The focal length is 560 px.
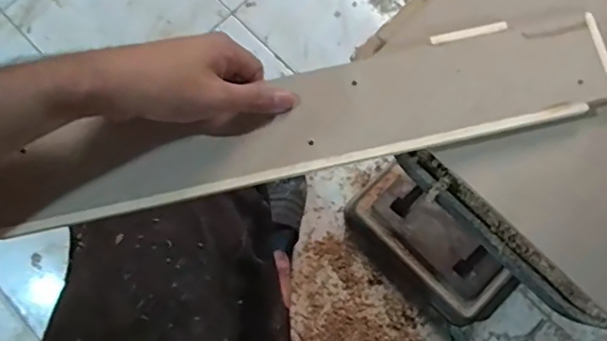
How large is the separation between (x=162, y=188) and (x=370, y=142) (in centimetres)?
14.7

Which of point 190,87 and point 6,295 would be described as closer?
point 190,87

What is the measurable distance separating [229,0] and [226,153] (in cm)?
71.8

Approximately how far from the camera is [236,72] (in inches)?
15.60

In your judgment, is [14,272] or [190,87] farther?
[14,272]

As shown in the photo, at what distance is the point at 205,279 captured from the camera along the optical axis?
512 mm

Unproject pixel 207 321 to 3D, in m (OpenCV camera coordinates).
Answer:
(-0.088, 0.139, 0.522)

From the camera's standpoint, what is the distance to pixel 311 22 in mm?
1030

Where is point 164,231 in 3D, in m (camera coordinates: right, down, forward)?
(-0.122, 0.054, 0.498)

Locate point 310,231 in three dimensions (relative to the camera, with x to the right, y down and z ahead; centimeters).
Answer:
(1.1, 10.0, 92.2)

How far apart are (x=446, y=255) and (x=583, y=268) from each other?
47.7cm

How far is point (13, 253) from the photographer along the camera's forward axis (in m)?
0.932

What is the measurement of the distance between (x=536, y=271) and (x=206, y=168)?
253 mm

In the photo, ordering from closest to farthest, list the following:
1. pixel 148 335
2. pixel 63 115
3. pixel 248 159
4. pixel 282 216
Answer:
pixel 63 115 < pixel 248 159 < pixel 148 335 < pixel 282 216

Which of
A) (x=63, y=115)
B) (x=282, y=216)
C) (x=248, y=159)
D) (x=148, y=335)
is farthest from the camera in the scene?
(x=282, y=216)

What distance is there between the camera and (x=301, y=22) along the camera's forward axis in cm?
103.1

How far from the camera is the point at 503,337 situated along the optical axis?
0.876 meters

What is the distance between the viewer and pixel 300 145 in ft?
1.289

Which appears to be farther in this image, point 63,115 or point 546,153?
point 546,153

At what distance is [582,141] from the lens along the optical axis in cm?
40.4

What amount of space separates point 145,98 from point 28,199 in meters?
0.118

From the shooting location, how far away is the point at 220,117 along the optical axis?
15.40 inches

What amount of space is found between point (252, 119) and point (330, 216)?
1.815ft
